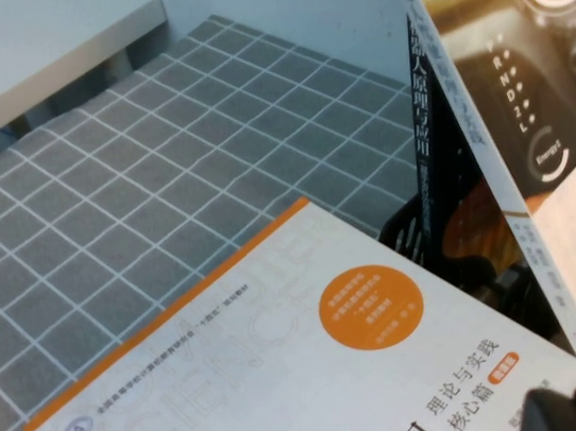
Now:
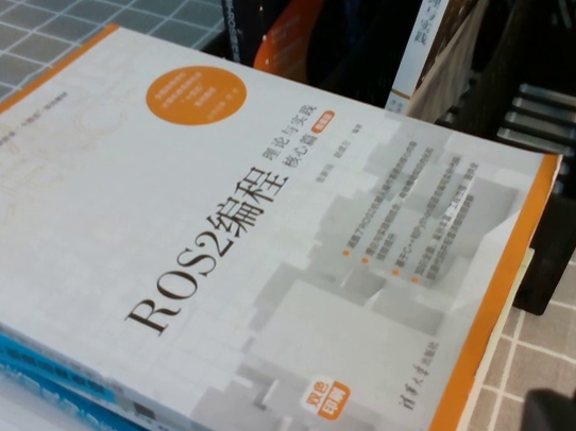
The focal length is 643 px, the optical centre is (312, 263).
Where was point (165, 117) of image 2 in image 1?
[333, 333]
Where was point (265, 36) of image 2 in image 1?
[461, 202]
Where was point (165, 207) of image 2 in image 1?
out of view
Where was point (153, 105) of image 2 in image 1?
[325, 315]
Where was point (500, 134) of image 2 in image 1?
out of view
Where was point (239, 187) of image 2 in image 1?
out of view
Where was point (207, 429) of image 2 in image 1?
out of view
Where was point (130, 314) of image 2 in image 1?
out of view
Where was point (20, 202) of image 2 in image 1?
[183, 425]
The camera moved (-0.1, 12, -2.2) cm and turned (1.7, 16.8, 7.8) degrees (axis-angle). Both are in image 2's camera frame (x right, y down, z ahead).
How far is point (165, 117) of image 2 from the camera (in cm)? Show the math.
Match in image 1: (333, 333)
Lens distortion: small
With the camera's turn undone = (333, 333) rotated by (-1.7, -16.8, -7.8) degrees = (152, 365)
Parallax in y = 365 - 117 = 248 px
Pixels from centre = 365 - 263 = 102 px
Depth = (focal length · move down - pixels from centre · move ahead) / parallax = (643 · 12 - 102 · (-2.2)) / 248 = (7716 - (-224.4)) / 248 = 7940.4 / 248 = 32.0 cm
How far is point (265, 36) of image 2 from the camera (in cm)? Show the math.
Match in image 1: (461, 202)
Lens distortion: small
With the camera's turn undone = (461, 202) rotated by (-1.7, -16.8, -7.8) degrees = (262, 216)
Parallax in y = 216 - 36 = 180 px
Pixels from centre = 216 - 263 = -47 px
Depth = (focal length · move down - pixels from centre · move ahead) / parallax = (643 · 12 - (-47) · (-2.2)) / 180 = (7716 - 103.4) / 180 = 7612.6 / 180 = 42.3 cm
